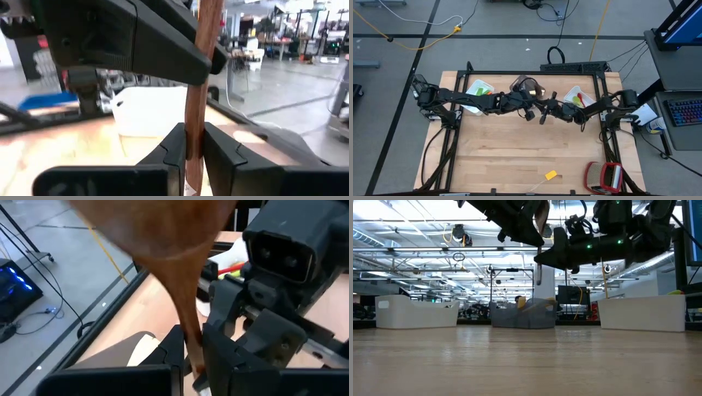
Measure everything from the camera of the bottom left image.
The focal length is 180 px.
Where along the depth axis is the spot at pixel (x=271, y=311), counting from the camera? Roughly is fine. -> 12 centimetres or so.
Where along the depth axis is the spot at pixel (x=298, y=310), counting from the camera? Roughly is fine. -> 13 centimetres or so.
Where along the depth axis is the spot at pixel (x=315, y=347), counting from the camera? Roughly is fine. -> 12 centimetres or so.
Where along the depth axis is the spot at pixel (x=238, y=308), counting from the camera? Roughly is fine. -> 15 centimetres or so.
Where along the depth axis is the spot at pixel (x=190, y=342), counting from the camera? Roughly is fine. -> 10 centimetres or so.
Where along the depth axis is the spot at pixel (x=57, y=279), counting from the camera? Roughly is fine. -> 230 centimetres or so.
